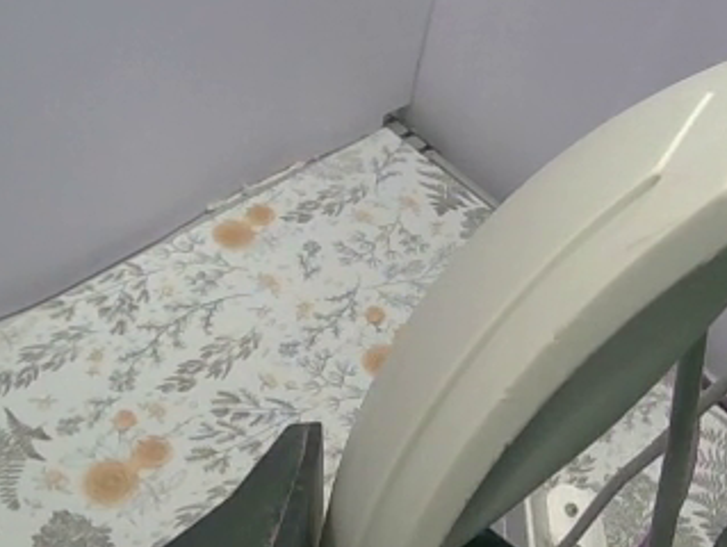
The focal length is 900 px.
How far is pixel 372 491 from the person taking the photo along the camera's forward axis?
90 mm

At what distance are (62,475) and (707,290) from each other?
666 mm

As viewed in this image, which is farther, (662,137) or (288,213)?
(288,213)

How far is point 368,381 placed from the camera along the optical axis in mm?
792

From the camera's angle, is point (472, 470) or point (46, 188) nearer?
point (472, 470)

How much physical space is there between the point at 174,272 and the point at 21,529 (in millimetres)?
283

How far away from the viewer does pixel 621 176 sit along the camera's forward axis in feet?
0.291

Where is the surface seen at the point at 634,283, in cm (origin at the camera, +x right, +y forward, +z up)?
(2.5, 8.2, -0.1)

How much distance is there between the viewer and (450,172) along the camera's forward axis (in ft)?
3.411

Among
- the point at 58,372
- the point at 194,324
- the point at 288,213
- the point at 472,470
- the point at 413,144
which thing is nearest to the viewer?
the point at 472,470

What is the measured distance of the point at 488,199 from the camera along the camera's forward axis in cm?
101.6

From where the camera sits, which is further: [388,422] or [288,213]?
[288,213]

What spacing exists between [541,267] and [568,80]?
85.7 centimetres

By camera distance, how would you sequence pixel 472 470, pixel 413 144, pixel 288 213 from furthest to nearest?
pixel 413 144, pixel 288 213, pixel 472 470

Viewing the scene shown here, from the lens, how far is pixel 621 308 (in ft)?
0.273

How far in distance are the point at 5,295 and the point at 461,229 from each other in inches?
17.89

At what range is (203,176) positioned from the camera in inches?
34.83

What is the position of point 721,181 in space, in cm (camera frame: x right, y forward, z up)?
(3.3, 8.2, 0.8)

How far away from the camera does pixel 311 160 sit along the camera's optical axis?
0.983m

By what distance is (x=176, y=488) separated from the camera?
68.9cm

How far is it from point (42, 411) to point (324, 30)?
443mm

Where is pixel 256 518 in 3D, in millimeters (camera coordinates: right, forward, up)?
(-12, 100, -28)

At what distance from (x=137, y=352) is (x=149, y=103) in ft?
0.696
